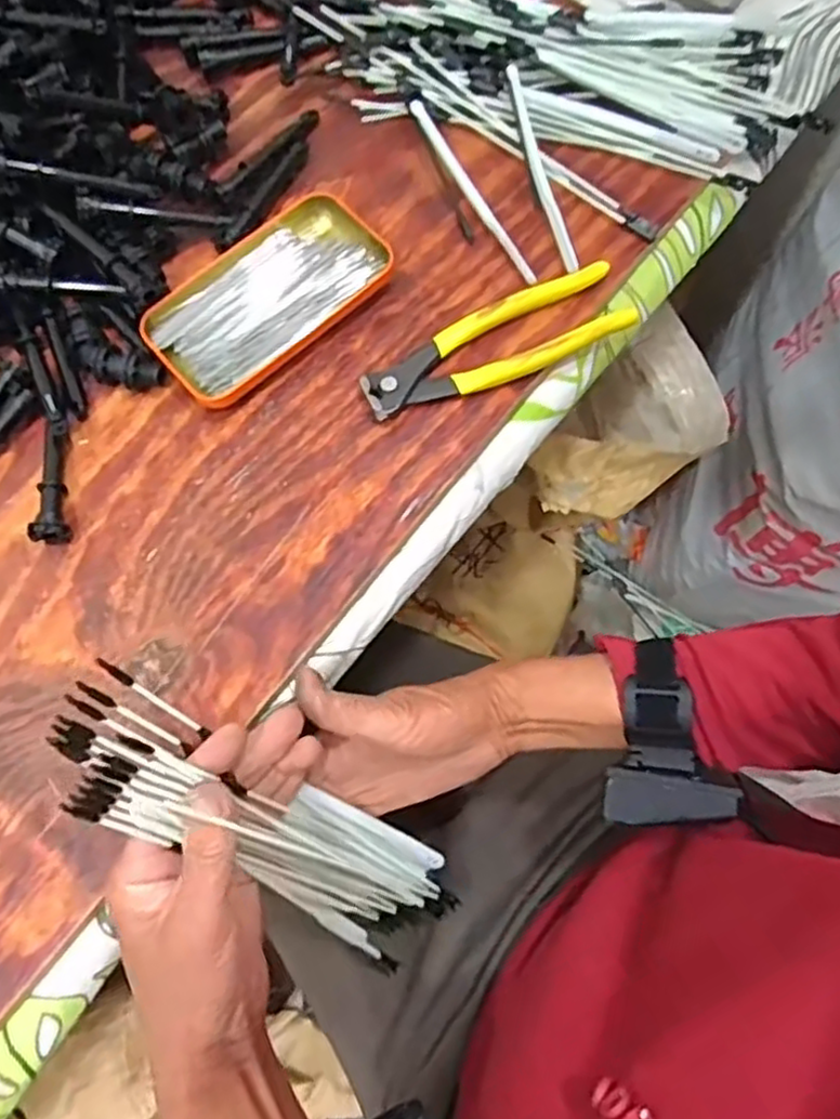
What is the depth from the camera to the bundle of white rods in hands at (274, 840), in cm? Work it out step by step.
Edge pixels: (64, 698), (441, 913)
Real size parallel to the image plane ≈ 23.6 cm
Size in the image = √((441 - 64)² + (913 - 698)²) = 434 px
Focal length ≈ 750 px
Depth = focal length × real size / size in the image = 750 × 23.6 / 434 = 40.8 cm
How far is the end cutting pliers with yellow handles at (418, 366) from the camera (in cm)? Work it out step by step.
Edge pixels: (384, 421), (635, 306)
Real size parallel to the image plane ≈ 16.3 cm
Size in the image = √((635 - 384)² + (421 - 306)²) = 276 px
Depth = focal length × real size / size in the image = 750 × 16.3 / 276 = 44.3 cm
